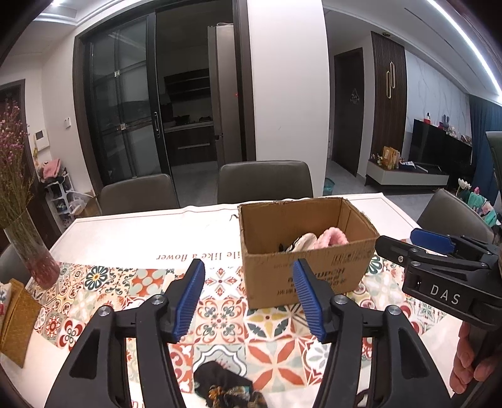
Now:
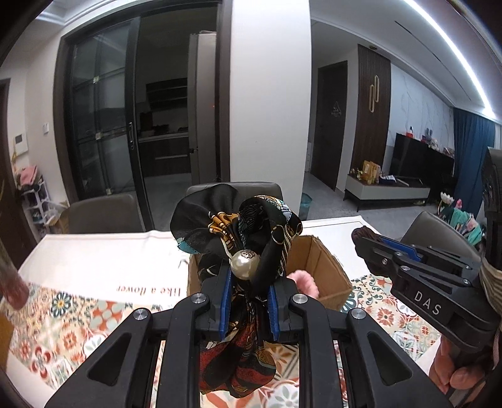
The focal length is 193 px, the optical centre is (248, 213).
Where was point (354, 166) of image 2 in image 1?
[374, 152]
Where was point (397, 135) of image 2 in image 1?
[415, 121]
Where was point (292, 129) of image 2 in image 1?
[313, 115]
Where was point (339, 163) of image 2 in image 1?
[359, 149]
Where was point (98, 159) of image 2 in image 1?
[122, 149]
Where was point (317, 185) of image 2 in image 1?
[339, 172]
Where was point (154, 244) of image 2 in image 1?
[192, 217]
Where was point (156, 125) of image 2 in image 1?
[177, 115]
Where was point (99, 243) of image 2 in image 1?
[135, 220]
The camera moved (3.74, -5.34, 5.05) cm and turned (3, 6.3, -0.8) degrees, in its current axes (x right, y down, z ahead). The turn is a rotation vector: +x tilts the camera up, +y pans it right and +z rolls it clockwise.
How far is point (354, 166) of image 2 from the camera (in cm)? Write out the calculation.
Match in image 1: (374, 152)
Lens distortion: too large to triangulate
Depth by eye ≈ 233.8 cm
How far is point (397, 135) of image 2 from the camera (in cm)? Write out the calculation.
Match in image 1: (415, 121)
Lens distortion: too large to triangulate
Depth by eye ≈ 204.5 cm
